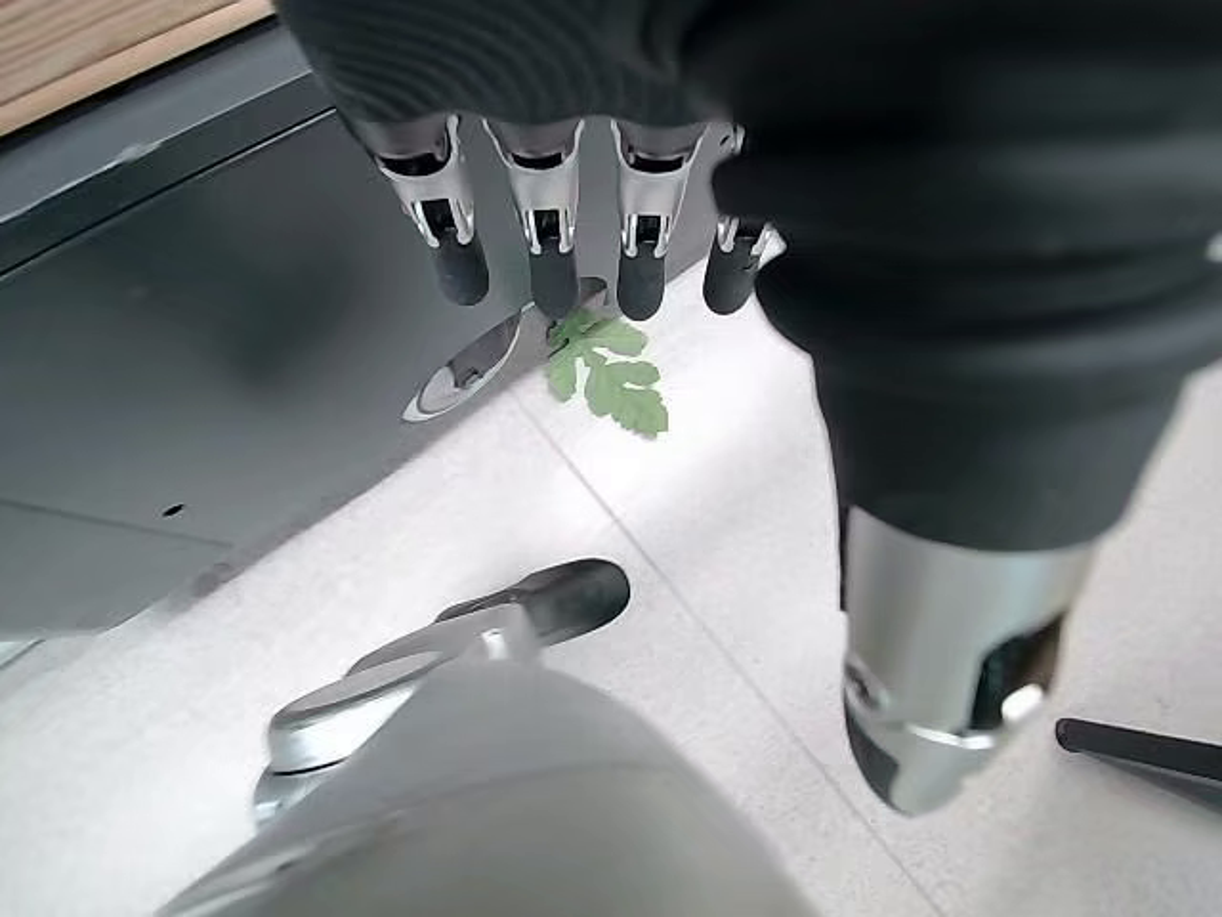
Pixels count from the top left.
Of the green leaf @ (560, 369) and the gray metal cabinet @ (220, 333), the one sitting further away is the green leaf.
